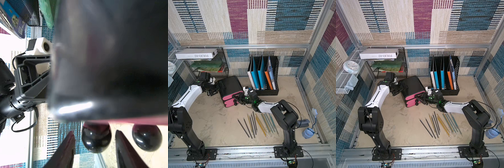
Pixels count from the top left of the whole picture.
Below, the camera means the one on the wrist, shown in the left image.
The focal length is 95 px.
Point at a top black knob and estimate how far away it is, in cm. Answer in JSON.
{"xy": [96, 139], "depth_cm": 8.5}
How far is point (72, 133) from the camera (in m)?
0.093
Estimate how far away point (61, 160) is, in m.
0.063
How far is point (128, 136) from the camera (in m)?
0.291
